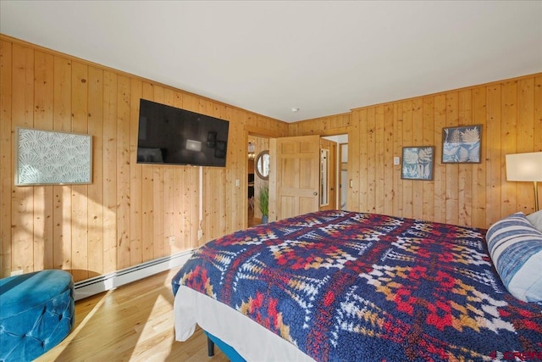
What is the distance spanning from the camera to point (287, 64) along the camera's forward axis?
2312mm

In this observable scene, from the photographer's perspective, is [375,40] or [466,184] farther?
[466,184]

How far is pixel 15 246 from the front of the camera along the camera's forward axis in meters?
1.96

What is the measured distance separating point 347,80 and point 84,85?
9.28 feet

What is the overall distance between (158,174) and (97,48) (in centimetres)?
140

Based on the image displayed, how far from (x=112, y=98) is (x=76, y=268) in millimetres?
1788

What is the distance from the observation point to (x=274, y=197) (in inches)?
182

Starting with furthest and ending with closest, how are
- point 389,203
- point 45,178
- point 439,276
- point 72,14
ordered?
point 389,203
point 45,178
point 72,14
point 439,276

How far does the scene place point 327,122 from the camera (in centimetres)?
438

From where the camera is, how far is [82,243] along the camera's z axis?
2309 millimetres

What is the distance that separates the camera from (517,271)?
887mm

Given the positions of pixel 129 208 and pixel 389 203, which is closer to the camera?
pixel 129 208

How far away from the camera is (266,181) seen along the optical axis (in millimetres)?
5934

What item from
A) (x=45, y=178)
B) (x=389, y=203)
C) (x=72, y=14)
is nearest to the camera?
(x=72, y=14)

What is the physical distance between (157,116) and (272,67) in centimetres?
143

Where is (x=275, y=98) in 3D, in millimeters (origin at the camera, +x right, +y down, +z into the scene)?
(69, -1218, 3377)

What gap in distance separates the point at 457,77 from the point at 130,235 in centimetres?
418

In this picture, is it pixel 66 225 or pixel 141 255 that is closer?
pixel 66 225

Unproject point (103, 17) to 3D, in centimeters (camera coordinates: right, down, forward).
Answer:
(-120, -118, 164)

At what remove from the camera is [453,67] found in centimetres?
236

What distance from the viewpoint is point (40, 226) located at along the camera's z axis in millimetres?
2070

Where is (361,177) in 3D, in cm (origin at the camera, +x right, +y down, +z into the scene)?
(150, -6, 378)

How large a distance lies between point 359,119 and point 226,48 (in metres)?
2.58
